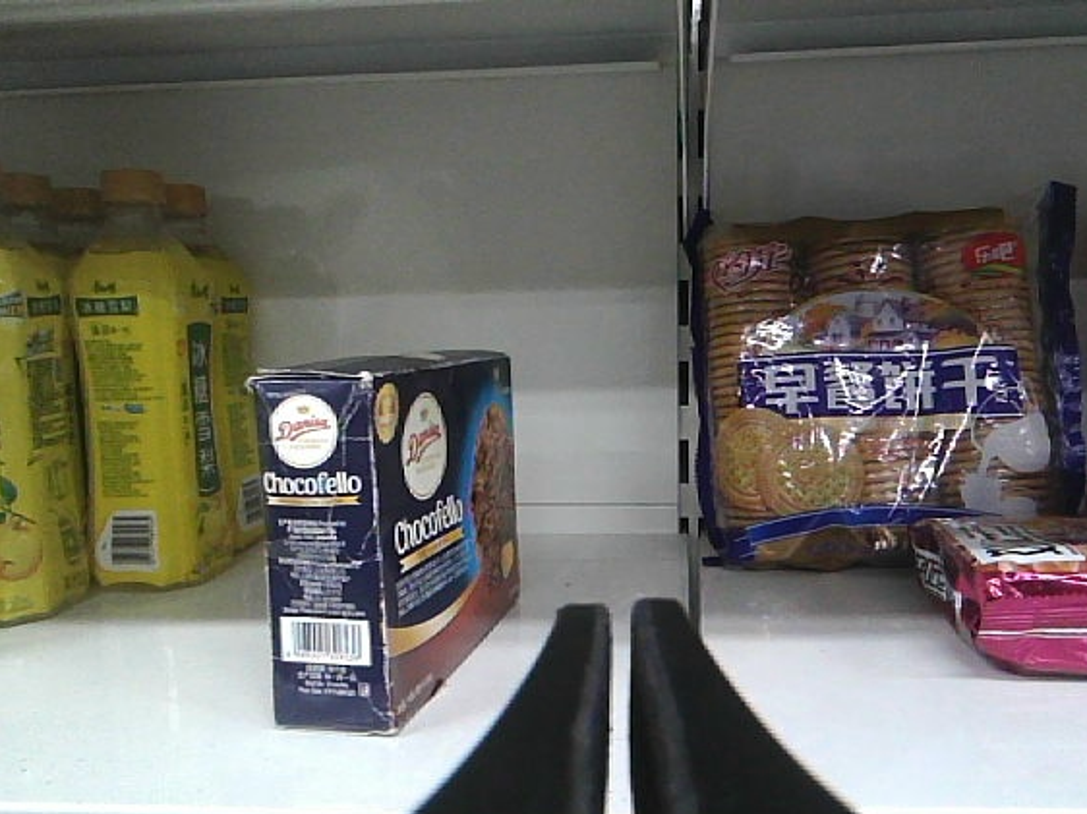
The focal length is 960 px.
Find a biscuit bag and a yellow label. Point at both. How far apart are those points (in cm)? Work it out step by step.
Biscuit bag: at (871, 385), depth ≈ 48.4 cm
Yellow label: at (161, 530), depth ≈ 49.2 cm
Difference across the image ≈ 36.8 cm
Depth difference = 49.2 - 48.4 = 0.8 cm
Distance = √(difference across the image² + depth difference²) = √(36.8² + 0.8²) = 36.8 cm
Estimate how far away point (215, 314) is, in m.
0.54
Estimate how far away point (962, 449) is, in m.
0.48
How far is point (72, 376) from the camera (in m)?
0.48
